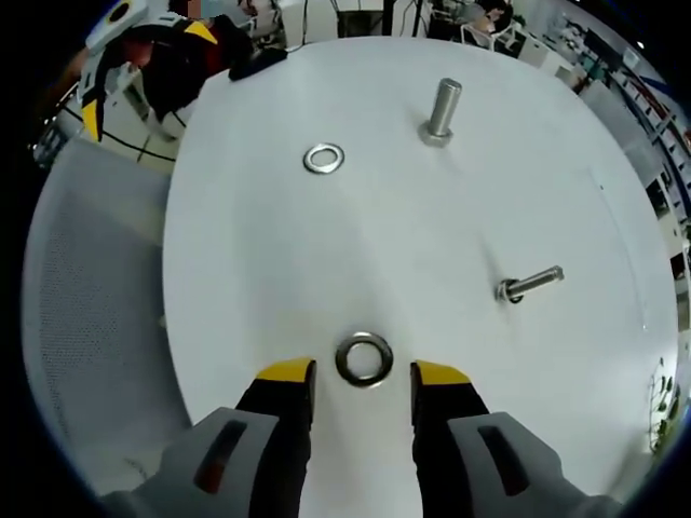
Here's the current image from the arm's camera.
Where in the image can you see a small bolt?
<529, 285>
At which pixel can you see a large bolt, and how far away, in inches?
<442, 111>, 6 inches
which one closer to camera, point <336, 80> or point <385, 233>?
point <385, 233>
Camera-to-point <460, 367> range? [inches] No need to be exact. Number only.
5
